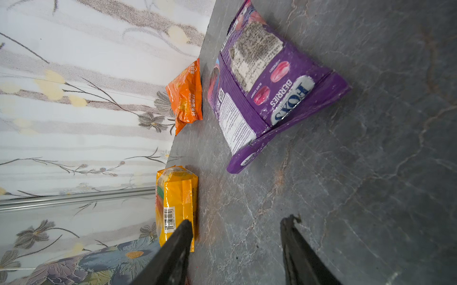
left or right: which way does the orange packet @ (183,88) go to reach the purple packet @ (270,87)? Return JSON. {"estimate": "right"}
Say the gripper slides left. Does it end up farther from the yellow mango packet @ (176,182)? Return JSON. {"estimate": false}
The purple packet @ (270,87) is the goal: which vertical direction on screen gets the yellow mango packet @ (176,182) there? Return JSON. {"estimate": "up"}
